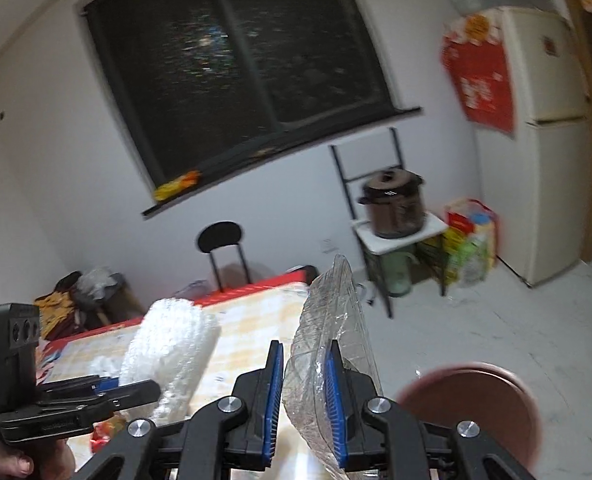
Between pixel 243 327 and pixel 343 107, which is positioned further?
pixel 343 107

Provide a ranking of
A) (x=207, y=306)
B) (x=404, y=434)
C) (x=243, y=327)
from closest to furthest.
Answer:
(x=404, y=434) < (x=243, y=327) < (x=207, y=306)

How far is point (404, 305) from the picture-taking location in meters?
1.496

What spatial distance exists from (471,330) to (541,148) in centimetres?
89.2

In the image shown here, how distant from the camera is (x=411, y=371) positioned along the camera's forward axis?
113.4cm

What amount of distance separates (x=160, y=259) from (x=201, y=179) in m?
0.519

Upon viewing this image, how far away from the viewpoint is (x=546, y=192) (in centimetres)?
96.1

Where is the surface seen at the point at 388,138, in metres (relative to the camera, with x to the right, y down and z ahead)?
(0.480, -0.544, 1.451)

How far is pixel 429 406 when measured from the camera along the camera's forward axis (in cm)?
40.5

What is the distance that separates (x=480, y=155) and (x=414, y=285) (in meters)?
0.838

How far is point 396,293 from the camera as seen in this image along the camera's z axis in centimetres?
155.0

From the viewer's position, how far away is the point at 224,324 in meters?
0.675

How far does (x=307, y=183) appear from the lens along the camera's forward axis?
1.526 metres

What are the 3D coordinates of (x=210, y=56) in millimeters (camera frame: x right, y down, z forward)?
(-444, -978, 1302)

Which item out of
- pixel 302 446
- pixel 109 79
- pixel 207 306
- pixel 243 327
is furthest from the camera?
pixel 109 79

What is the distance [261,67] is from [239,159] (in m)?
0.521

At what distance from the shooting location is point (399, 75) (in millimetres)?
1313

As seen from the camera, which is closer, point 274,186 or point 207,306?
point 207,306

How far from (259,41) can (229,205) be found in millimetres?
914

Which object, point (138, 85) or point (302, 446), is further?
point (138, 85)

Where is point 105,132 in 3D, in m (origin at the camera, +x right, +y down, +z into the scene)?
(-1.004, -0.604, 1.275)

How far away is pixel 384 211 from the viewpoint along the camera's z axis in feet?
4.011

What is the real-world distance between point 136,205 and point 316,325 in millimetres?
1600
